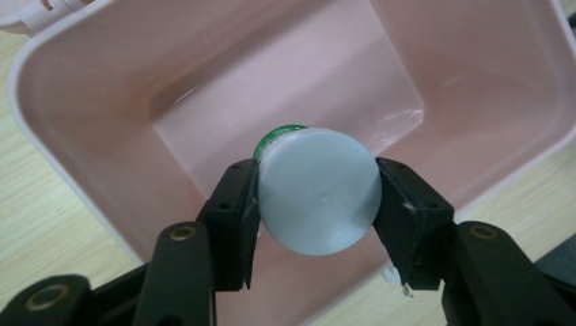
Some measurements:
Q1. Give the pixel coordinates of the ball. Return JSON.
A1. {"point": null}

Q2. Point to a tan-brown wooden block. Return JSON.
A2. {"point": null}

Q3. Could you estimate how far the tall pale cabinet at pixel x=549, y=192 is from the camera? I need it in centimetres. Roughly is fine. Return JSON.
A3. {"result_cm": null}

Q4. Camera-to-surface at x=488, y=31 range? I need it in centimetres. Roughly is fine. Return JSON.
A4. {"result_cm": 17}

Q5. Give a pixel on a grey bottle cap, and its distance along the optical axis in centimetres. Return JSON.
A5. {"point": [319, 190], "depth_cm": 9}

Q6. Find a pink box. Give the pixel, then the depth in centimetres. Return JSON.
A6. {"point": [82, 122], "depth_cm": 14}

